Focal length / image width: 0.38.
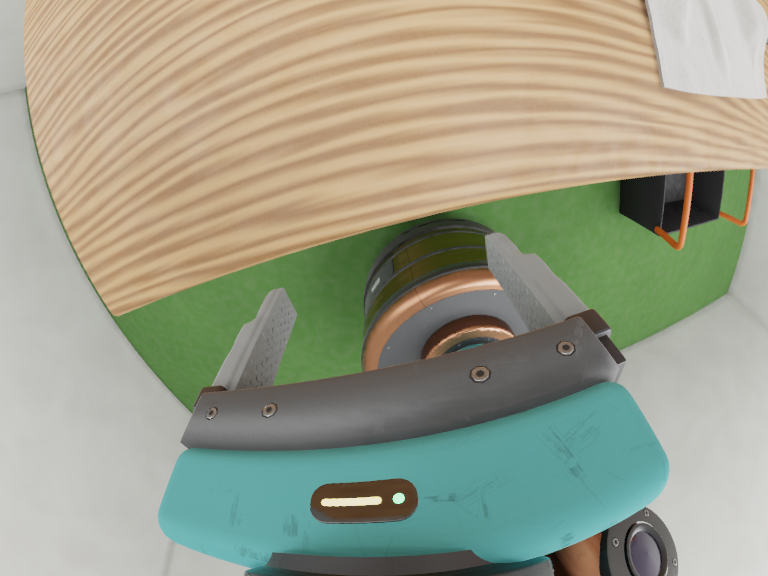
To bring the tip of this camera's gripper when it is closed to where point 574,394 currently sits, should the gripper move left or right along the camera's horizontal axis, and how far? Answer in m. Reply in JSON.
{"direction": "right", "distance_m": 0.037}

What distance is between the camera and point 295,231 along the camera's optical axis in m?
0.23

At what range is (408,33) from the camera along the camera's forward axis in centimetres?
14.9

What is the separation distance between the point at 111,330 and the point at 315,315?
136.5cm

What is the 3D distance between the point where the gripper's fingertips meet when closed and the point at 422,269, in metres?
0.55

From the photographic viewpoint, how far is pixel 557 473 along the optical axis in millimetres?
34

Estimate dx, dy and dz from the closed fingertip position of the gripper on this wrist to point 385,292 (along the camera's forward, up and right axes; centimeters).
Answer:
(59.3, -1.7, 0.3)

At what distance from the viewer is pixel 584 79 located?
0.16 metres

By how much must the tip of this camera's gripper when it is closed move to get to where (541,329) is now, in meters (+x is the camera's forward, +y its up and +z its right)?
(-0.091, -0.016, 0.037)

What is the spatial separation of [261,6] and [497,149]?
0.714ft

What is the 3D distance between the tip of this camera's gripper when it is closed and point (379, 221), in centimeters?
8.9

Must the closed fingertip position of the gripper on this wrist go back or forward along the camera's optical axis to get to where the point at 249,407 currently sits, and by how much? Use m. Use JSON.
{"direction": "back", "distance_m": 0.087}

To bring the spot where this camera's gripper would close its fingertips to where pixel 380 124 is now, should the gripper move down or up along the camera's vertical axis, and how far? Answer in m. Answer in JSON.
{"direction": "up", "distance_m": 0.113}

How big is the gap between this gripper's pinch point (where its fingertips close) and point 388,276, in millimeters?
635

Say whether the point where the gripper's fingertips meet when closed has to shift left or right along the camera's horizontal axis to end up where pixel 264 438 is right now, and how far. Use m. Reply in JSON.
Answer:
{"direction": "left", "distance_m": 0.028}

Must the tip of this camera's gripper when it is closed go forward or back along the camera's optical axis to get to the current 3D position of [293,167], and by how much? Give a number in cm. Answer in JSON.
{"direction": "forward", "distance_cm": 4.9}

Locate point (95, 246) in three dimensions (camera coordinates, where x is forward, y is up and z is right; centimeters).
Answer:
(22.2, 5.0, -34.7)

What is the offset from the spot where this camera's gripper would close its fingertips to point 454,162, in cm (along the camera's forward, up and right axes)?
(5.0, 9.0, 5.3)

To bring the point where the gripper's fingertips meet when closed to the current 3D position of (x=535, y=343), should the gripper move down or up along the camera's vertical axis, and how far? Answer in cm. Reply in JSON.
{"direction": "down", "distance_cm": 1.8}

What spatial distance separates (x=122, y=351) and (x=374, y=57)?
200.7 cm
